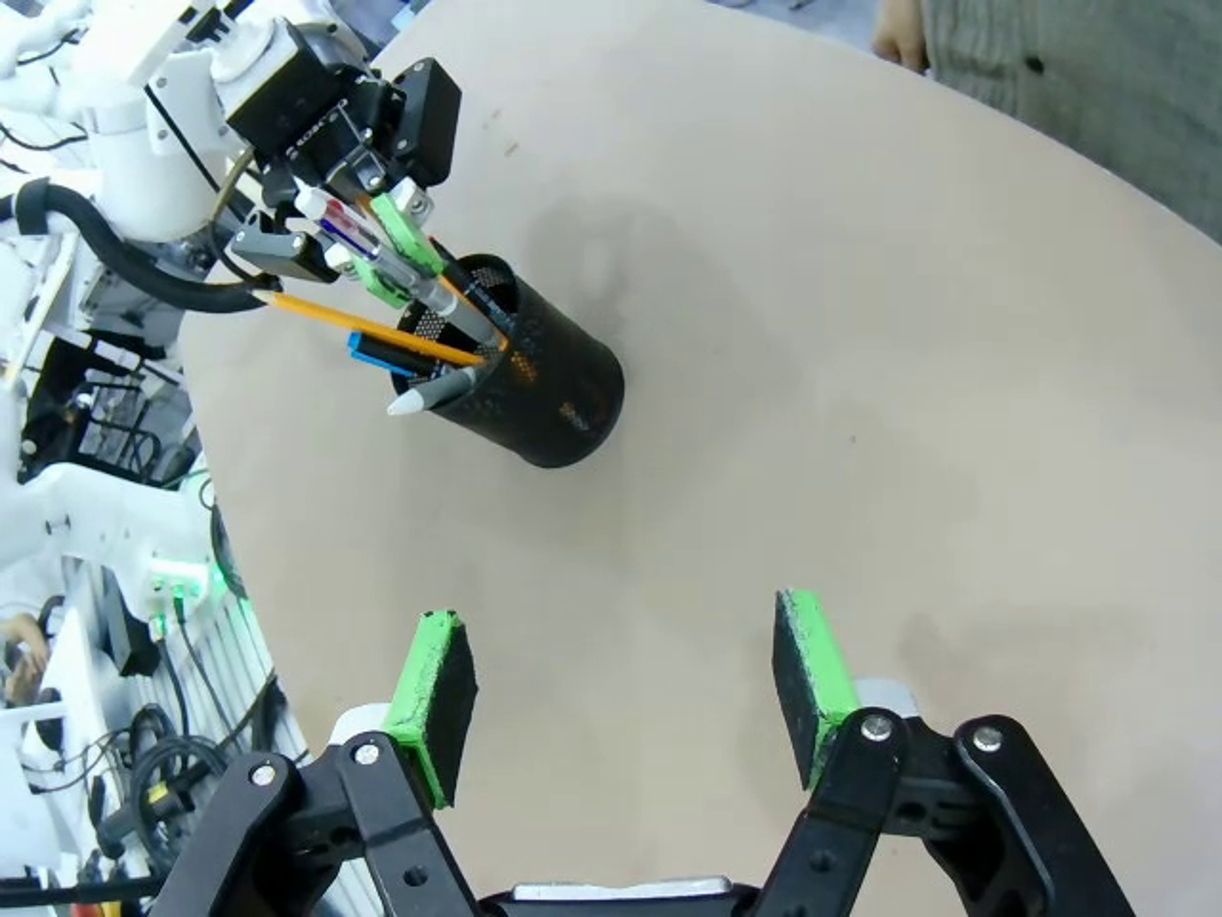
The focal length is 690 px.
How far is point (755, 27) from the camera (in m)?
0.408
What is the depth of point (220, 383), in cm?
62.3
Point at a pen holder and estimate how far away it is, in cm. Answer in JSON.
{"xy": [545, 400], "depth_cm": 33.1}
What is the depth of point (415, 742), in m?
0.112
